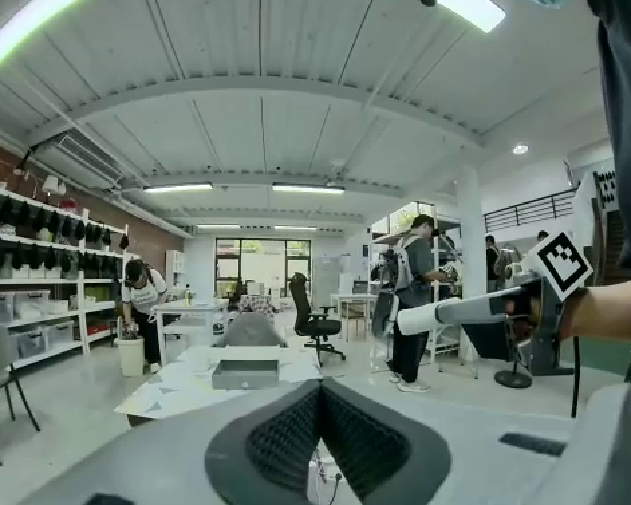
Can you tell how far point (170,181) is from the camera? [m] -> about 3.26 meters
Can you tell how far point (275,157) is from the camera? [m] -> about 3.10 meters
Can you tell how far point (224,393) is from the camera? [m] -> about 0.56 meters
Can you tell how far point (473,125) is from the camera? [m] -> about 1.99 meters
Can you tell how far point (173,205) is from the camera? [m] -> about 4.55 meters
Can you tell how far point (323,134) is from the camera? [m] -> about 2.59 meters
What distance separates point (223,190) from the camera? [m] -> about 4.10 meters
